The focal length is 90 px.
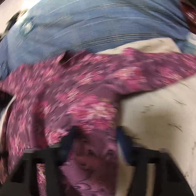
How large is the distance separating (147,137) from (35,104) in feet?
0.79

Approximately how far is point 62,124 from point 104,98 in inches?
2.87

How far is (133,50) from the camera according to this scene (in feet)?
0.62

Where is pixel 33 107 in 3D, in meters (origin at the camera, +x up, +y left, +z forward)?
(-0.020, 0.156, 0.186)

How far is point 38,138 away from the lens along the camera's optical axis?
131 mm

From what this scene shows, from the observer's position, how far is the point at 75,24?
22.5 centimetres

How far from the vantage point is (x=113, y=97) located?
124 millimetres

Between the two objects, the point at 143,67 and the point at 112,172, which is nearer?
the point at 112,172

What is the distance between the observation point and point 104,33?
0.24 m

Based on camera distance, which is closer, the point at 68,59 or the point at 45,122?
the point at 45,122

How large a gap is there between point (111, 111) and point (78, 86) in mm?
103

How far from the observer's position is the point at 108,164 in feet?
0.29

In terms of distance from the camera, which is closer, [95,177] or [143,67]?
[95,177]

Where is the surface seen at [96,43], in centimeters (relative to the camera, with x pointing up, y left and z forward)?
(17.4, 0.5, 26.1)

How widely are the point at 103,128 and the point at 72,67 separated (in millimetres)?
223

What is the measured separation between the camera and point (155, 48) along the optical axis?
21.1 centimetres

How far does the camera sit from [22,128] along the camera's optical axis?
15.3 centimetres

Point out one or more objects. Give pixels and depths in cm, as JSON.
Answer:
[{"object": "blue checked quilt", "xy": [93, 27], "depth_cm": 22.8}]
